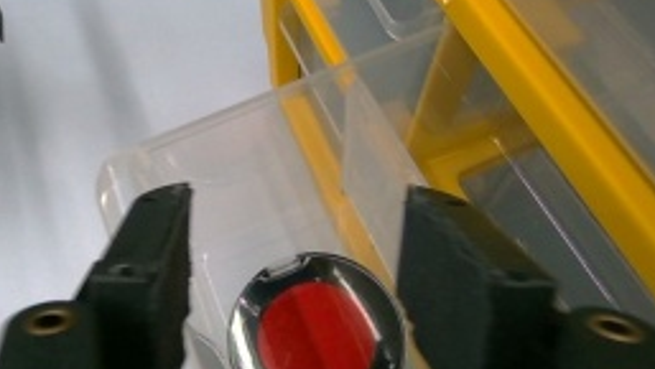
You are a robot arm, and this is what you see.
Between point [559, 133] and point [161, 41], how much farther out is the latter? I need it in millimetres. Answer: 273 mm.
Is point [610, 125] nearer the camera than point [498, 159], or is it the reverse? Answer: Point [610, 125].
If I'm looking through this camera, how far away is point [205, 67]? I need it in millimetres. Answer: 400 mm.
